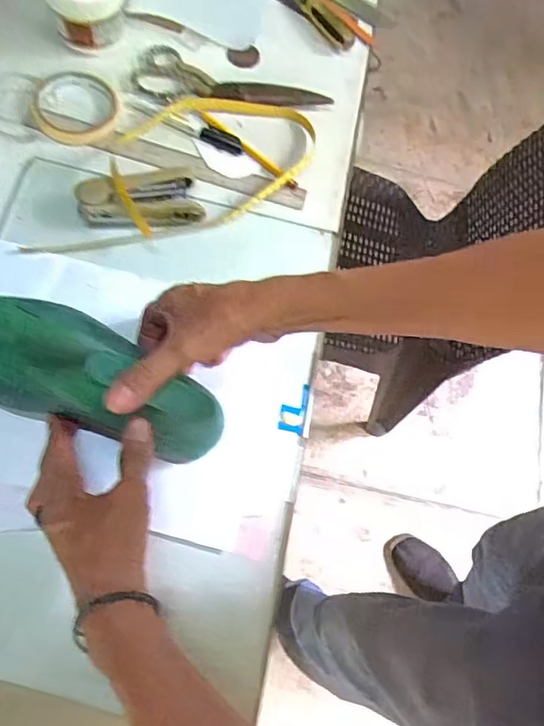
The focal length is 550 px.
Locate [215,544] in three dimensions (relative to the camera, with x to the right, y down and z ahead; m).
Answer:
(-0.048, 0.154, 0.466)

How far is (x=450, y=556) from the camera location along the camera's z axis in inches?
46.72

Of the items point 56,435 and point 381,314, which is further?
point 56,435

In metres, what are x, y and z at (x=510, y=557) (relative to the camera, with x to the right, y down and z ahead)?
(0.301, 0.246, 0.691)

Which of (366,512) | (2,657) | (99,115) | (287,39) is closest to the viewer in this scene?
(2,657)

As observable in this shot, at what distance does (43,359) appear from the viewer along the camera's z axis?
0.423 meters

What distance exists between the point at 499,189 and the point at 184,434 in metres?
0.723

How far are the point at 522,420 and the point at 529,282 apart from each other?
1059 millimetres

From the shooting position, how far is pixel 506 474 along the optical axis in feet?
4.135

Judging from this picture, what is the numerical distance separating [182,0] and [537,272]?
520 mm

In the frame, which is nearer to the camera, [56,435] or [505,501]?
[56,435]

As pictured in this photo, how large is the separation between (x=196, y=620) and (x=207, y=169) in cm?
44.0

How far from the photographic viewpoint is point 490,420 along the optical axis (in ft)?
4.207

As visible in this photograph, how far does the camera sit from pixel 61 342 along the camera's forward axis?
1.405ft

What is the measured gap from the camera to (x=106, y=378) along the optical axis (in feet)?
1.307

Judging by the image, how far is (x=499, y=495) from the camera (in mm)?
1249

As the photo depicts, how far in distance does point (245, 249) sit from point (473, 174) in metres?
1.194

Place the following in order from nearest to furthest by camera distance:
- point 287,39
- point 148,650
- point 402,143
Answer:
1. point 148,650
2. point 287,39
3. point 402,143

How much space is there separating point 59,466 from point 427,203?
1329mm

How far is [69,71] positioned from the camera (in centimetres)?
57.5

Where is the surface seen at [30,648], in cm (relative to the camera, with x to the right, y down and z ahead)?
(-21.1, 25.0, 48.0)

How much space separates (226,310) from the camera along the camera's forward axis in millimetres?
388
